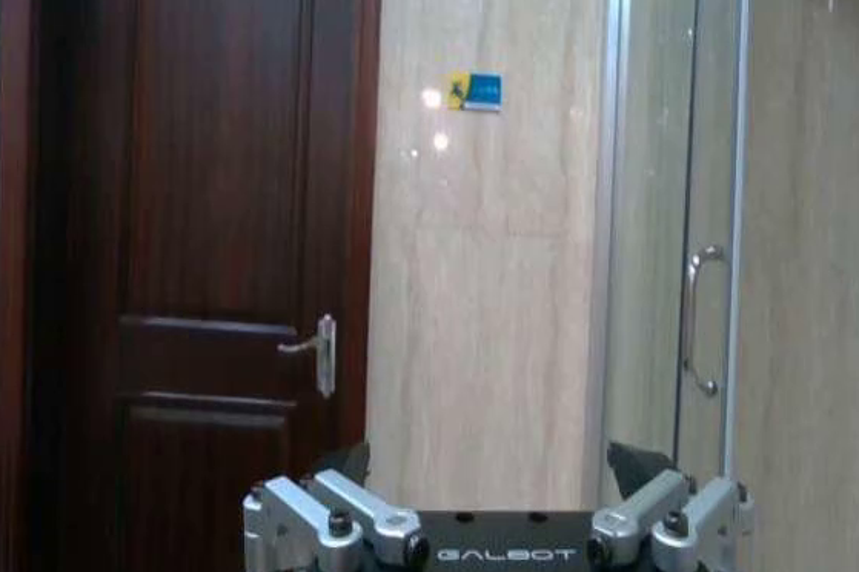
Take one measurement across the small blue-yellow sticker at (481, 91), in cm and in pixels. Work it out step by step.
Real size: about 11.8 cm
Opposite edges: (449, 90), (501, 93)
Size in the image = sqrt((501 - 449)^2 + (93 - 90)^2) = 52 px
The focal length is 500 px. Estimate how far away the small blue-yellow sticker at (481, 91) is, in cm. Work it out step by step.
Distance from the camera = focal length * real size / size in the image = 500 * 11.8 / 52 = 113.5 cm
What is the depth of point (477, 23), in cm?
112.1
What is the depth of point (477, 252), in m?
1.123
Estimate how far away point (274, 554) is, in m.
0.149
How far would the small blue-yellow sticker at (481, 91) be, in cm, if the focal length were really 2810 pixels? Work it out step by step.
Distance from the camera = focal length * real size / size in the image = 2810 * 11.8 / 52 = 637.7 cm
